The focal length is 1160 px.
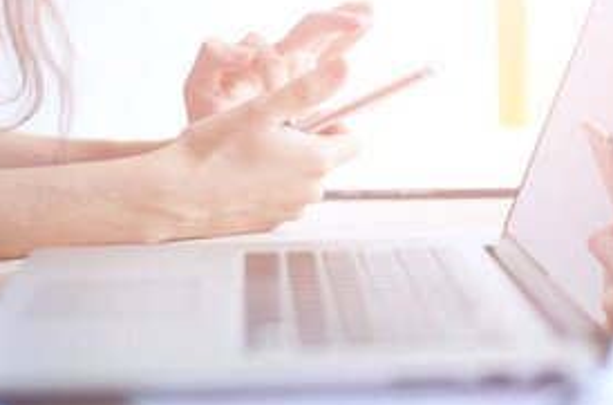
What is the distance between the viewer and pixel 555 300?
538mm

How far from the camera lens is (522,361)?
1.39 feet

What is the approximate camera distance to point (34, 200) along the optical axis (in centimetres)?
77

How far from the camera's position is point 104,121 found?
1749 mm

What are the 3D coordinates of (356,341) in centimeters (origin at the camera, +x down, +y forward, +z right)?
(6, 47, 2)

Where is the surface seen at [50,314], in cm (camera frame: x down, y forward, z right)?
(5, 54, -12)

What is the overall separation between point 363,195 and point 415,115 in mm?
703

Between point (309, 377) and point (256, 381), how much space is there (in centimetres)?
2

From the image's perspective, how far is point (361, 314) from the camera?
52 centimetres

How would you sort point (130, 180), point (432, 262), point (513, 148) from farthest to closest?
point (513, 148) > point (130, 180) > point (432, 262)

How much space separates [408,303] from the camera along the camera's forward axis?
1.76 ft

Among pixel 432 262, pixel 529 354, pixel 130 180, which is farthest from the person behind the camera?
pixel 130 180

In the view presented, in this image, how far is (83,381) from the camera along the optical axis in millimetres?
432

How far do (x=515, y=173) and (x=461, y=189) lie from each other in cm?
8

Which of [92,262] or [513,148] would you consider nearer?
[92,262]

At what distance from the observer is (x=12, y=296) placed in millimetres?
594

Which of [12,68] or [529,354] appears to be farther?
[12,68]

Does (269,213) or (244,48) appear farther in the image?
(244,48)

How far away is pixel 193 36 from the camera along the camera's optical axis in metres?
1.71

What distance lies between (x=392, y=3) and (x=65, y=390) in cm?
132

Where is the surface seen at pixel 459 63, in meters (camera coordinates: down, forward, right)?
(-0.20, 1.69, 0.22)

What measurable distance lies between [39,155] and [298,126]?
30 centimetres

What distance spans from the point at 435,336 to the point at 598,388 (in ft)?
0.23
